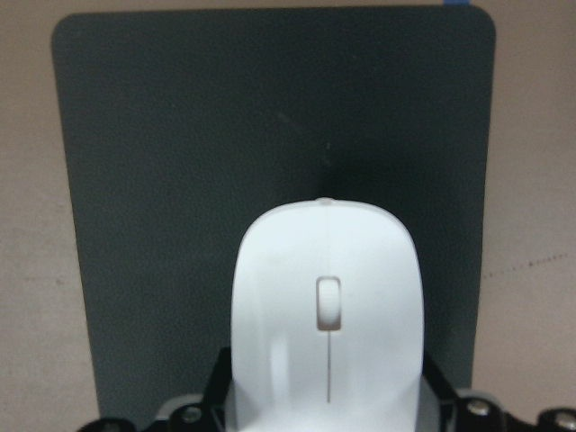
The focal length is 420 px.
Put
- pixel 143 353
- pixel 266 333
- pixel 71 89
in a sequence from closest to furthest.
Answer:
pixel 266 333, pixel 71 89, pixel 143 353

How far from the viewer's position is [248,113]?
15.9 centimetres

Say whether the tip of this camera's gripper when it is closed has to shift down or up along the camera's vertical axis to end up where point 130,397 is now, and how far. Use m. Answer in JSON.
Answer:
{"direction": "down", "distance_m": 0.021}

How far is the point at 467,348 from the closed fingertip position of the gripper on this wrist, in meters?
0.07

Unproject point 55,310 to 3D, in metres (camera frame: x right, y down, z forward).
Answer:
(-0.097, 0.039, 0.173)

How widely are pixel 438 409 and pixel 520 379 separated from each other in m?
0.10

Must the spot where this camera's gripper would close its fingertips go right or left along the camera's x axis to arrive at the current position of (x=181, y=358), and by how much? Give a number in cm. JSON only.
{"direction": "left", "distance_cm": 5.8}

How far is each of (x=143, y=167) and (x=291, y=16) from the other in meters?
0.08

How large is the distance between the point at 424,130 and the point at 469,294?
71 mm

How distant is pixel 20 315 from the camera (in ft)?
0.57

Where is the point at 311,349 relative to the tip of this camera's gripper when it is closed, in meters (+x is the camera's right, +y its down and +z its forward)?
(-0.005, -0.019, -0.038)

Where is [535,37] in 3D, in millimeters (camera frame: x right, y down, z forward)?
(93, -67, 157)

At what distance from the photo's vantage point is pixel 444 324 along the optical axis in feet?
0.58

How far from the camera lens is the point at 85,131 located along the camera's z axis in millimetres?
159

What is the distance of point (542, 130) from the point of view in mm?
164

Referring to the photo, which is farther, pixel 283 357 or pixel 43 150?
pixel 43 150

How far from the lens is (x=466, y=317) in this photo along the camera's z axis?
178 millimetres

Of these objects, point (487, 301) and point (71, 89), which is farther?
point (487, 301)

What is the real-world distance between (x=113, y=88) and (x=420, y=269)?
13.9 centimetres

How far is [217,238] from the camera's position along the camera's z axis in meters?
0.17

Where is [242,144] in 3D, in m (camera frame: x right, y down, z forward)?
(-0.018, -0.028, 0.161)

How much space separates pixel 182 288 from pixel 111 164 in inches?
2.22

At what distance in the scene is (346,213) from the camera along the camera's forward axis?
0.401 ft

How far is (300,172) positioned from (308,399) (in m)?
0.08

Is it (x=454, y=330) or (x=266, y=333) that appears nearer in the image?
(x=266, y=333)

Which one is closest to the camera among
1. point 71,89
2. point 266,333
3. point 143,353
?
point 266,333

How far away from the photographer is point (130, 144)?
0.16m
